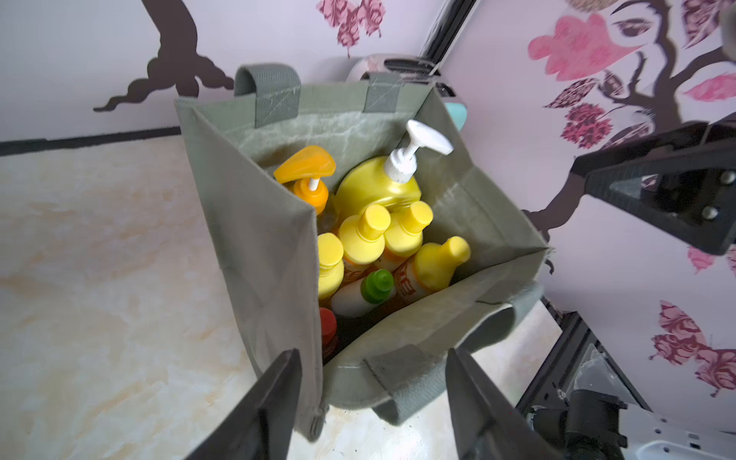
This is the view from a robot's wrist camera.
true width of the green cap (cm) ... 4.0
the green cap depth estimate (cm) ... 27.0
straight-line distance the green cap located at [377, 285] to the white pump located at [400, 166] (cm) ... 12.7
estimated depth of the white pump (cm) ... 29.5
